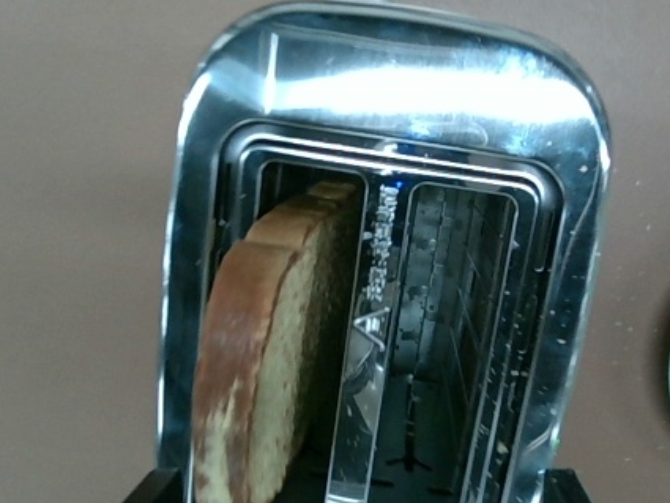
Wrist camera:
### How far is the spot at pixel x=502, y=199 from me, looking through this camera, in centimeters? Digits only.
21.1

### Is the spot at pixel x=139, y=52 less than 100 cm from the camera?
Yes

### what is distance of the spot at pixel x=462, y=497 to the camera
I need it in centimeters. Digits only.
23.3

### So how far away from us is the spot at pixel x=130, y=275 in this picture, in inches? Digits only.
16.7

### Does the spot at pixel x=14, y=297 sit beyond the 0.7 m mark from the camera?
No

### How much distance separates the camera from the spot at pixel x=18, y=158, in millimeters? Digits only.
417

